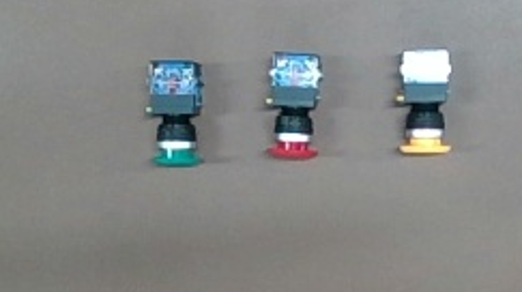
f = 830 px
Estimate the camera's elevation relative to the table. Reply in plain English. The camera is at 0.65 m.
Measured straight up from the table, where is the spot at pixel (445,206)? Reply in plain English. It's 0.00 m up.
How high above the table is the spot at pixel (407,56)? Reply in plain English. Its height is 0.02 m.
